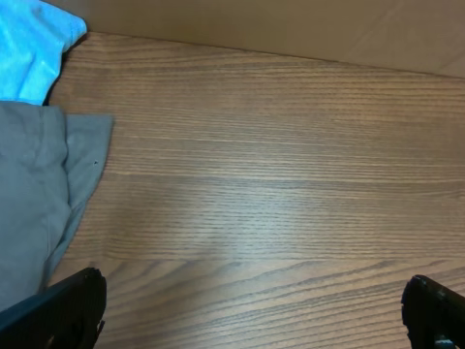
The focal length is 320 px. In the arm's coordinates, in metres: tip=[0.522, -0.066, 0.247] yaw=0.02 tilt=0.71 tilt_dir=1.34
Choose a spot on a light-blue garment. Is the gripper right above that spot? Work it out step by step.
Light-blue garment: at (4, 48)
Where the gripper would land: (204, 258)
Gap right in the picture ≈ -0.208 m
Gap up in the picture ≈ 0.199 m
Picture right, in the arm's axes = (cos(yaw), sin(yaw)) = (cos(0.02), sin(0.02)) = (1.000, 0.020)
Picture up, in the arm's axes = (-sin(yaw), cos(yaw)) = (-0.020, 1.000)
Move = gap right × picture right + gap up × picture up = -0.208 × (1.000, 0.020) + 0.199 × (-0.020, 1.000) = (-0.212, 0.195) m
Goal = tip + move = (0.522, -0.066) + (-0.212, 0.195) = (0.310, 0.129) m
Length of the move = √((-0.212)² + 0.195²) = 0.288 m
Lined up (within 0.02 m)? 0.288 ≥ 0.02, so no
